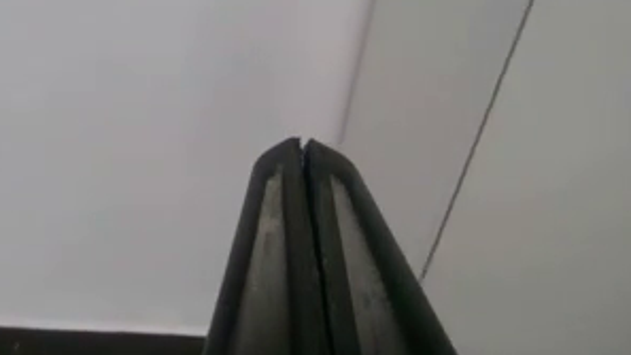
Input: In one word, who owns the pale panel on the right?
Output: Unknown
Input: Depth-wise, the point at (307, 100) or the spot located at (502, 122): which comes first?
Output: the spot located at (502, 122)
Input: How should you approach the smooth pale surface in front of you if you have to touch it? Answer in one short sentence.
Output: Move in slowly and press lightly so the fingertips don't scratch or mark it.
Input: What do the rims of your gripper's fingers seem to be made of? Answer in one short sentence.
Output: They look like rubber or plastic.
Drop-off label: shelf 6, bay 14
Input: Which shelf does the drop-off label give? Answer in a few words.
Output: Shelf 6
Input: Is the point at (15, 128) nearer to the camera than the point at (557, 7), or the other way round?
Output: the point at (557, 7)
